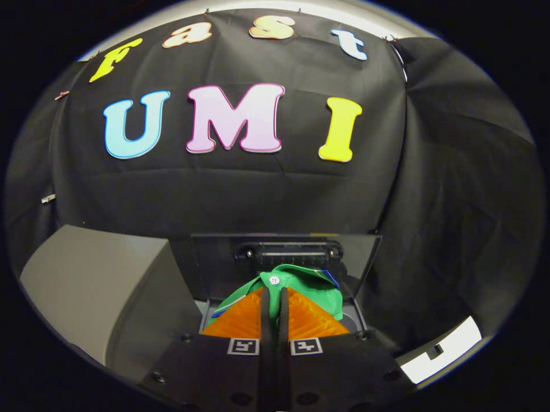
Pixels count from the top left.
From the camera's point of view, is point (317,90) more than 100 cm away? No.
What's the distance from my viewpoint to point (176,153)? 61.7 cm.
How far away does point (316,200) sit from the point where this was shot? 76.8 cm.
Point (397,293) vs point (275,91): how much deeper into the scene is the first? 10.3 cm.
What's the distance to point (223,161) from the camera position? 66.1 cm.
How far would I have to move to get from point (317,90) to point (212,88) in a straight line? 40.0 cm.
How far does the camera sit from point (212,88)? 52.1 cm.
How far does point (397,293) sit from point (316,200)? 69.1 cm.
